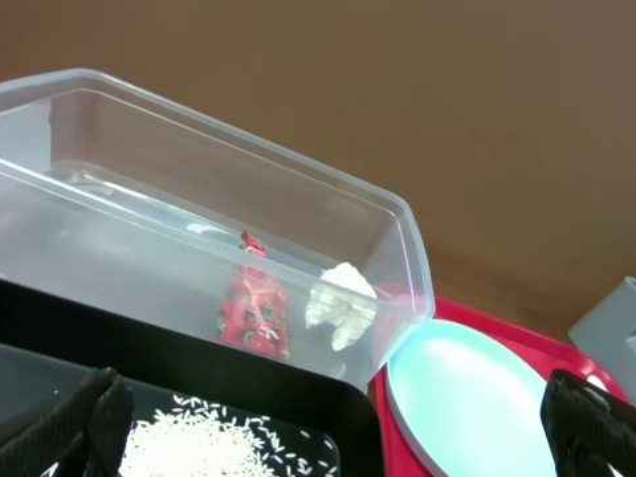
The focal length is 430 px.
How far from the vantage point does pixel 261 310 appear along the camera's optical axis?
0.863 feet

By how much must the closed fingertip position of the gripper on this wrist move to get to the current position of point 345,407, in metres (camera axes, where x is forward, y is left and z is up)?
(0.182, -0.014, -0.075)

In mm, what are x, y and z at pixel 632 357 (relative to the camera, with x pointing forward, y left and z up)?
(453, -346, -131)

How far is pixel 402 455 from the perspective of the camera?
0.296 m

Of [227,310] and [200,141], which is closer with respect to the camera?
[227,310]

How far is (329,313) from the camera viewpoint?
0.855 ft

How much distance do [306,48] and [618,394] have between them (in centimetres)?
53.0

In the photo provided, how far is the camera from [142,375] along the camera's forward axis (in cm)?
26.8

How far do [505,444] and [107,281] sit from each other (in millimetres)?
318

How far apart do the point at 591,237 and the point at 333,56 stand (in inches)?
18.50

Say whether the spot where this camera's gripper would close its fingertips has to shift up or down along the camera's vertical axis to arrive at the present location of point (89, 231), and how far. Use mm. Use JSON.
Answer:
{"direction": "up", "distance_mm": 38}

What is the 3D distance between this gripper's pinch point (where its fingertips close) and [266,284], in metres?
0.162

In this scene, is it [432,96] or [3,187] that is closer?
[3,187]

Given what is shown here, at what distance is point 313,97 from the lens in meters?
0.559

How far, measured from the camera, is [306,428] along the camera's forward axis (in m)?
0.284

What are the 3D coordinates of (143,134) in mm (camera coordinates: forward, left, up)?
(399, 159, 95)

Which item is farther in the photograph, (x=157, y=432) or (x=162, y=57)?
(x=162, y=57)

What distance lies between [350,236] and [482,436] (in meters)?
0.211

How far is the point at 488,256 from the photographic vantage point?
658mm

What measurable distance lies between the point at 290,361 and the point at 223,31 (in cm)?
42.3

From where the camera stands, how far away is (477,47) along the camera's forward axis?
1.688 ft

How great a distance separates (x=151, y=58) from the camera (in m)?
0.548

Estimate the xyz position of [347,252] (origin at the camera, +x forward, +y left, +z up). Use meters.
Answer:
(0.443, -0.031, -0.014)

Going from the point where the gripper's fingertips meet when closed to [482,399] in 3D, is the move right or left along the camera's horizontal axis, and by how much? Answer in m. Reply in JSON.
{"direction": "right", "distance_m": 0.141}

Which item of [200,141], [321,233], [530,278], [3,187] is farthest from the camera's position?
[530,278]

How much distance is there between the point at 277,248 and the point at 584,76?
44.1 centimetres

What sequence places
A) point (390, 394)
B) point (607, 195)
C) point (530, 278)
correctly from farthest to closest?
point (530, 278)
point (607, 195)
point (390, 394)
